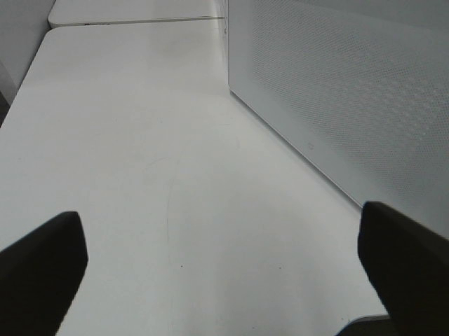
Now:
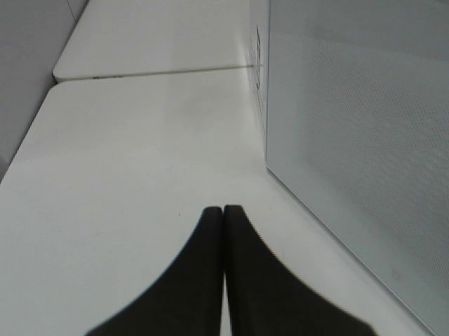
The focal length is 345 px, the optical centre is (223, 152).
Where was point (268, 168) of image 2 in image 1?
[230, 90]
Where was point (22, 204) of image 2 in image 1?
[34, 116]
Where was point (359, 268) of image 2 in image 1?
[290, 152]
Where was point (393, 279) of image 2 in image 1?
[311, 154]
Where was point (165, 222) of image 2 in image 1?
[151, 128]
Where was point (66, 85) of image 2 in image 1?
[60, 30]
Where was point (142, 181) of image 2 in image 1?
[131, 101]
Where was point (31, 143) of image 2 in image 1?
[36, 73]
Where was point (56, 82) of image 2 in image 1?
[51, 27]
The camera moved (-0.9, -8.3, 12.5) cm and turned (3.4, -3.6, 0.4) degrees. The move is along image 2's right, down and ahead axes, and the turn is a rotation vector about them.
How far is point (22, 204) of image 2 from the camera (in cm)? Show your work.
Match in image 1: (34, 116)
Lens distortion: small
With the camera's turn undone = (34, 116) rotated by (-3.4, 3.6, -0.4) degrees = (62, 139)
Disparity in y = 139 - 204 = -65 px
Pixels from centre = 139 - 152 = -13 px
Depth = (focal length × move down - pixels from centre × move ahead) / disparity = (345 × (-8.3) - (-13) × 12.5) / (-65) = (-2863.5 - (-162.5)) / (-65) = -2701 / (-65) = 41.6 cm
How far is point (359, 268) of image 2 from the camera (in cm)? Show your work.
Match in image 1: (290, 152)
Lens distortion: small
With the camera's turn undone = (290, 152) rotated by (-3.4, 3.6, -0.4) degrees = (313, 172)
Disparity in y = 172 - 268 = -96 px
Pixels from centre = 172 - 152 = 20 px
Depth = (focal length × move down - pixels from centre × move ahead) / disparity = (345 × (-8.3) - 20 × 12.5) / (-96) = (-2863.5 - 250) / (-96) = -3113.5 / (-96) = 32.4 cm
